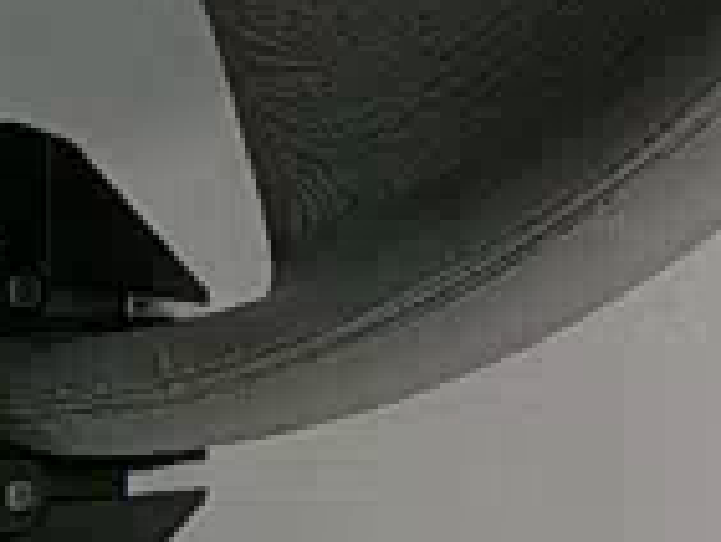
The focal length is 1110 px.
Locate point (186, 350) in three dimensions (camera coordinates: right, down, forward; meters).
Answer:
(-0.018, 0.009, 0.131)

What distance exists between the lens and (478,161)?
13.6cm

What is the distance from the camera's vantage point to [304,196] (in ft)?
0.48

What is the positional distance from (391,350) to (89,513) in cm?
4.4

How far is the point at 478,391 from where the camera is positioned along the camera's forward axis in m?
0.33

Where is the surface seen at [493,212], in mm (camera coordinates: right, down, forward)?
(14, -6, 115)

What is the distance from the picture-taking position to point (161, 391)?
131 mm

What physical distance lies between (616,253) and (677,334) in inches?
8.18

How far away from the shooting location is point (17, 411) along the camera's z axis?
139 millimetres

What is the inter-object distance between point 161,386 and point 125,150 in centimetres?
27.0

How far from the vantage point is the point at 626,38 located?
5.04 inches

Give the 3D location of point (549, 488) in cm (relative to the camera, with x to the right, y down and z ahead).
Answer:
(5.5, 6.3, 31.9)

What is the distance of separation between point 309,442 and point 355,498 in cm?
2.3

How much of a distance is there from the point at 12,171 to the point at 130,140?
264mm

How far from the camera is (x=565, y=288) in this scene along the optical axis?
0.372 ft

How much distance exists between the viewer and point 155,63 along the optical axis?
391 millimetres

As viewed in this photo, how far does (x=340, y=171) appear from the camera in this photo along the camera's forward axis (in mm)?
146

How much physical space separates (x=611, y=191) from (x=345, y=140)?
0.05m
